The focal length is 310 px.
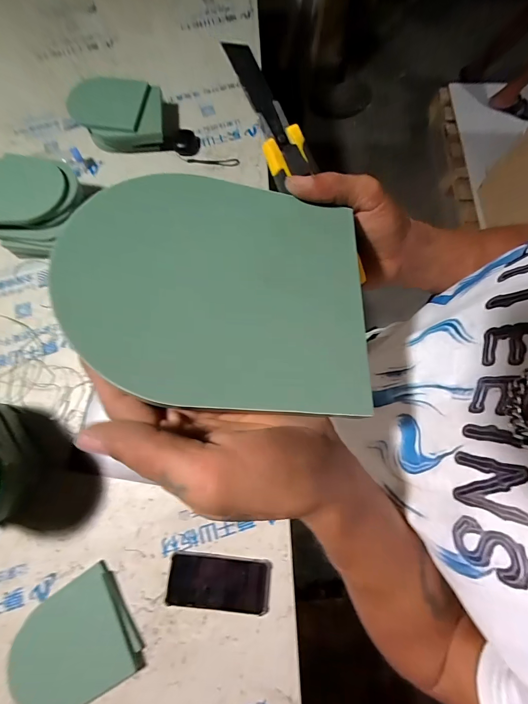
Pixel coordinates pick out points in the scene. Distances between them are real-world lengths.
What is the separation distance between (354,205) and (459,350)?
126 millimetres

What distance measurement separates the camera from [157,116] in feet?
2.342

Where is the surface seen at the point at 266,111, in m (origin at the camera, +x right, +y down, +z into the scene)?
(0.001, -0.161, 0.206)

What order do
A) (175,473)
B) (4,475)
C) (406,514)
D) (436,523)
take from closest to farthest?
(175,473)
(436,523)
(406,514)
(4,475)

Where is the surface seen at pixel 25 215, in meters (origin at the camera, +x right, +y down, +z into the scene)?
(-0.476, -0.273, 0.612)

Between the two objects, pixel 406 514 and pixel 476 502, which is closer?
pixel 476 502

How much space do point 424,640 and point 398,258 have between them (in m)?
0.286

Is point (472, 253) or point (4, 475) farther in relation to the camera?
point (4, 475)

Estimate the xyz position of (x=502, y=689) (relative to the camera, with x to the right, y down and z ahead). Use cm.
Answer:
(13.7, 19.5, 17.7)

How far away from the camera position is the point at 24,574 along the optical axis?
0.517 meters

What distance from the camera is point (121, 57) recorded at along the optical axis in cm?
84.6

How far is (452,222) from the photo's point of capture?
1.679m

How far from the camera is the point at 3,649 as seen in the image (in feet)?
1.589

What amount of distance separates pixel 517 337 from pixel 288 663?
0.622m

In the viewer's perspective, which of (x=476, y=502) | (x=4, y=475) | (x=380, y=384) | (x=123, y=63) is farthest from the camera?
(x=123, y=63)

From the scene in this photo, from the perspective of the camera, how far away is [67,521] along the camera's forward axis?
0.546 meters

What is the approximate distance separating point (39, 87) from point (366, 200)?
3.319 feet

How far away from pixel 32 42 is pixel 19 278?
2.140 ft

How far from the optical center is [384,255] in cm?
24.8

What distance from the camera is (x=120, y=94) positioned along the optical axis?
737mm

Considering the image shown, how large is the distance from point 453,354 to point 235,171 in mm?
745

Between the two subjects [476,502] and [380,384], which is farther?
[380,384]

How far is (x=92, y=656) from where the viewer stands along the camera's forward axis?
480 mm
